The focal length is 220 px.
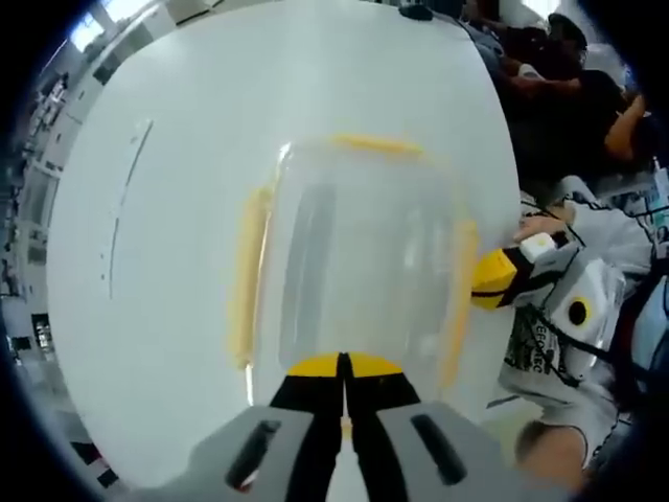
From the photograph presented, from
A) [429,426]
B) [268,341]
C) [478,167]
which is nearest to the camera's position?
[429,426]

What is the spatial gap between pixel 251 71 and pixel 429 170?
0.932 feet

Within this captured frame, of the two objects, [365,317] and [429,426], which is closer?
[429,426]

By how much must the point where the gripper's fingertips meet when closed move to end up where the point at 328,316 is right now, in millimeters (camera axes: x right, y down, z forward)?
(-7, 10, 72)

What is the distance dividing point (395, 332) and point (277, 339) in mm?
113

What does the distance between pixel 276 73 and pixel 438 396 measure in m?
0.453

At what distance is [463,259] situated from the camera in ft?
0.667

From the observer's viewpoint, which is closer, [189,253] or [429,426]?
[429,426]

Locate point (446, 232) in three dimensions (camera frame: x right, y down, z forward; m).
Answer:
(0.109, -0.018, 0.206)

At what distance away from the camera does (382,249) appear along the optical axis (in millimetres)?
203

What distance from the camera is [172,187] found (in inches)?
8.07

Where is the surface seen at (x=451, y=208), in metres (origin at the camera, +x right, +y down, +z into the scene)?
(0.117, -0.043, 0.208)

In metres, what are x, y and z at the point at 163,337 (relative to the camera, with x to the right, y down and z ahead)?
(-0.213, 0.106, 0.188)

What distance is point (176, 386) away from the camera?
0.597 ft

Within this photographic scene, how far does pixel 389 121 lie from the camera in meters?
0.216

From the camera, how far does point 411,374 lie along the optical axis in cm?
19.2

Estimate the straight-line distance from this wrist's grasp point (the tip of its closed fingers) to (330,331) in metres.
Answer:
0.075

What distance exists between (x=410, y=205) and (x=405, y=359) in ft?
0.501

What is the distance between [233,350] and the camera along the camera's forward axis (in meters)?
0.190

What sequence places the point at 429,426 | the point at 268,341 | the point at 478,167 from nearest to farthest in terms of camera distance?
the point at 429,426, the point at 268,341, the point at 478,167

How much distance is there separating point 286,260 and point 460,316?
0.604 feet

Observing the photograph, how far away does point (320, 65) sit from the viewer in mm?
224

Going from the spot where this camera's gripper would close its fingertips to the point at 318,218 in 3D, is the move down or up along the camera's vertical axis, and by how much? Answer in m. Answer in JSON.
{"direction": "up", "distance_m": 0.080}

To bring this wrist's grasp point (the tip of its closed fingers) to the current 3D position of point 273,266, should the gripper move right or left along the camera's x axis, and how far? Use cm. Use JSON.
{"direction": "left", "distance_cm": 5.9}

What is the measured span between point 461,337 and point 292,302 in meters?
0.179

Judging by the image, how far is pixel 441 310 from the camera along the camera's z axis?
0.650 ft

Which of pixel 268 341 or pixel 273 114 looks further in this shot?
pixel 273 114
